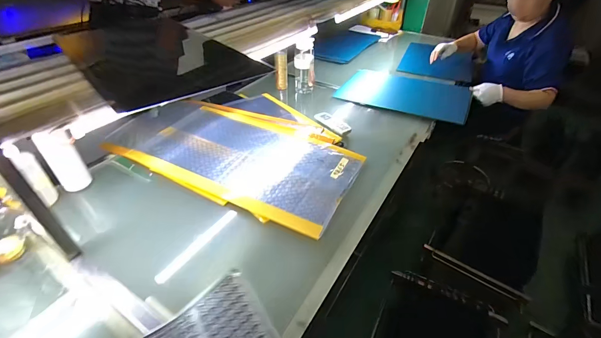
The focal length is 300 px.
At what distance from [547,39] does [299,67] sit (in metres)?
1.083

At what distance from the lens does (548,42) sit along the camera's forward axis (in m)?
1.299

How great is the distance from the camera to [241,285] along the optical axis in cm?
54.9

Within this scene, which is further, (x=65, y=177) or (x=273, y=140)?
(x=273, y=140)

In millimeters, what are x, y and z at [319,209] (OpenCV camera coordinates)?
(48, 104, 765)

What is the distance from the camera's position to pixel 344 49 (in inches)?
73.27

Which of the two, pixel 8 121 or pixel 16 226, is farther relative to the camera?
pixel 16 226

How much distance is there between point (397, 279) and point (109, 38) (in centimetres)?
174.5

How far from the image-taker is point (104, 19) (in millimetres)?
1422

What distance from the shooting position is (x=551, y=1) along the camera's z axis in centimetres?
129.7

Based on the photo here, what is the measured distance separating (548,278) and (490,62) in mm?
1283

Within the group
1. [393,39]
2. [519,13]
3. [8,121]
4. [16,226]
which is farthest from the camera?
[393,39]

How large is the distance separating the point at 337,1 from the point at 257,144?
100.5 centimetres

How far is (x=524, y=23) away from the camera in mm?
1379

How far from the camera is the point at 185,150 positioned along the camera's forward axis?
96.7cm

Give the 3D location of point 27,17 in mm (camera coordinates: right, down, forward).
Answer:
(-1258, -699, 1383)

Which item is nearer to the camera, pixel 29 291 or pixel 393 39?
pixel 29 291

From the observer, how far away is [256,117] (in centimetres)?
114.9

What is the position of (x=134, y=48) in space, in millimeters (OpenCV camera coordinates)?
(-857, -622, 1550)

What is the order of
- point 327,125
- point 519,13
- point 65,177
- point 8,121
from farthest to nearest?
point 519,13
point 327,125
point 65,177
point 8,121

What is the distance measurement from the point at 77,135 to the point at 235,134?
519mm

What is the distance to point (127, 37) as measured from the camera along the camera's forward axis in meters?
1.503

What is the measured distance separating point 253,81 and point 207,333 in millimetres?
1101
